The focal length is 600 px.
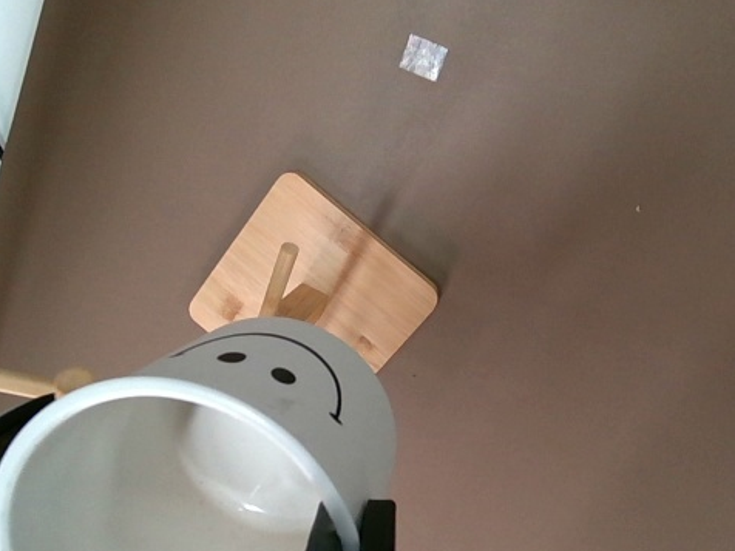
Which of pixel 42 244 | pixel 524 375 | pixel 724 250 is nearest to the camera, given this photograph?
pixel 724 250

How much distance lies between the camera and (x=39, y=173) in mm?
529

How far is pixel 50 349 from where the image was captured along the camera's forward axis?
573 mm

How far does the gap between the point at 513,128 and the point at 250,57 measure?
0.206 m

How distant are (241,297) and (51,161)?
19.9 centimetres

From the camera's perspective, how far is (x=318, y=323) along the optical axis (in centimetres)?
50.1

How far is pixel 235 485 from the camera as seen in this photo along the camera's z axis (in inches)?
8.76

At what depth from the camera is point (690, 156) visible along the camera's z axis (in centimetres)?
42.2

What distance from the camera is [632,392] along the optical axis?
18.58 inches

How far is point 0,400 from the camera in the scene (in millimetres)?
602

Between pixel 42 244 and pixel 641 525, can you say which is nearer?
pixel 641 525

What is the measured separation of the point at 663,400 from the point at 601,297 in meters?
0.103

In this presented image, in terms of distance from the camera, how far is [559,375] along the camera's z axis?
1.577 feet

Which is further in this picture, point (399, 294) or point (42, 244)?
point (42, 244)

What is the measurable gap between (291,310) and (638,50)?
30.4cm

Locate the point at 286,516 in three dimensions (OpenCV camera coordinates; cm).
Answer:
(-3.0, 8.9, 21.7)

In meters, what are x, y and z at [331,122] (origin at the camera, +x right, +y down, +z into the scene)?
(-0.027, -0.117, 0.467)

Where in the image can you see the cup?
[229,426]
